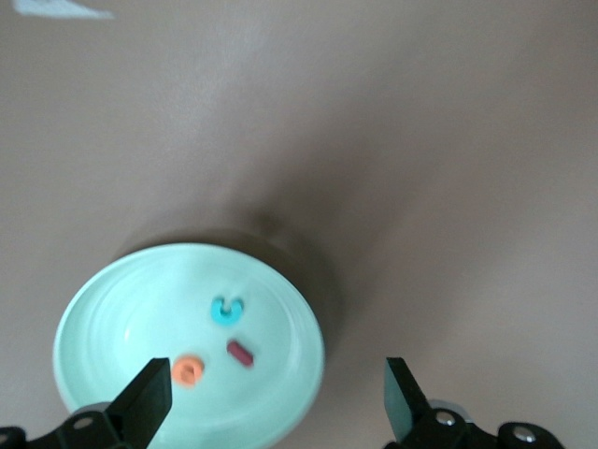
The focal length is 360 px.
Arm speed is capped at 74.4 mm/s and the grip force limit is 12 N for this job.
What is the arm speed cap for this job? The arm speed is capped at 74.4 mm/s.
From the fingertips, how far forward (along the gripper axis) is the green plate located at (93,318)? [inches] 4.1
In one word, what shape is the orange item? Ring
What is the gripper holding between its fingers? Nothing.
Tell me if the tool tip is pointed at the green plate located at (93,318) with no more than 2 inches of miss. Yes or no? no
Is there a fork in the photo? No, there isn't.
